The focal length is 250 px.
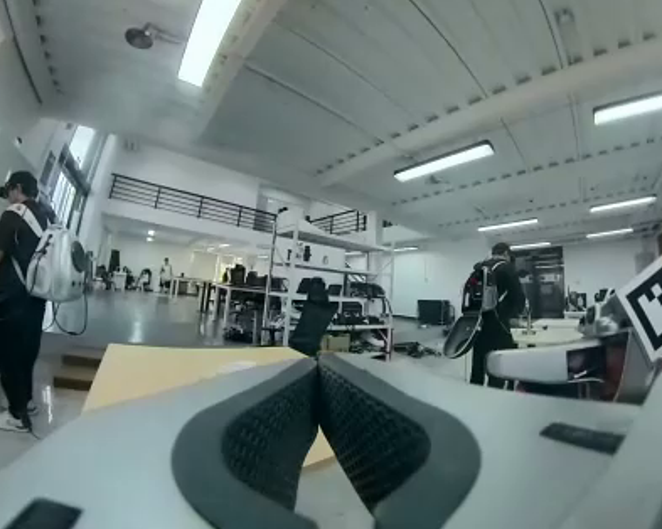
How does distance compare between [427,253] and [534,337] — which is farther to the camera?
[427,253]

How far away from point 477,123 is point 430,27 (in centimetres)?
105.3

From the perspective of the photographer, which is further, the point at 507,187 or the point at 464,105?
the point at 507,187

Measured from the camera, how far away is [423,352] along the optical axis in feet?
14.480

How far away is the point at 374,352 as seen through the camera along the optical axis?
3.778 m

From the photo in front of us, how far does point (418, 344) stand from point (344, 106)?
4.124m

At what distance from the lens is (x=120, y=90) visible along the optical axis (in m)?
1.697

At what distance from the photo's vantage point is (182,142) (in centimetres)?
242.4

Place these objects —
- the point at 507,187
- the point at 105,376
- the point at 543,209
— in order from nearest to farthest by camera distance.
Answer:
1. the point at 105,376
2. the point at 507,187
3. the point at 543,209

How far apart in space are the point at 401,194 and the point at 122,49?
13.867 ft

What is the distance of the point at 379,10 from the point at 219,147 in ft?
7.710

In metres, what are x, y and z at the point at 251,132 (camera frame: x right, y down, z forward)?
(-0.902, -1.514, 2.590)

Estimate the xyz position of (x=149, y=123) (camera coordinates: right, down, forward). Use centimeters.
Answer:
(-200.8, -152.8, 215.4)

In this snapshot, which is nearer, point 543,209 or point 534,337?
point 534,337

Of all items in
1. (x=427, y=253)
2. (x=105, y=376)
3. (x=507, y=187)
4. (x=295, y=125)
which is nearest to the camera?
(x=105, y=376)

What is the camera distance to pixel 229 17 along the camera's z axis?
936 mm

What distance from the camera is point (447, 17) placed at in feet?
3.720

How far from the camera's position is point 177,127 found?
2.341m

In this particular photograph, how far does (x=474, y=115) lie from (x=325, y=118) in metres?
1.439

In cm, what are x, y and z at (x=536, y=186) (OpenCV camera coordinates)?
(331.2, -116.7, 337.3)

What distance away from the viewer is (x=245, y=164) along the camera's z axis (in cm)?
300.7

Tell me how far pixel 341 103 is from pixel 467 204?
3432 millimetres

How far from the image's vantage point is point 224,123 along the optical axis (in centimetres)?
242.6
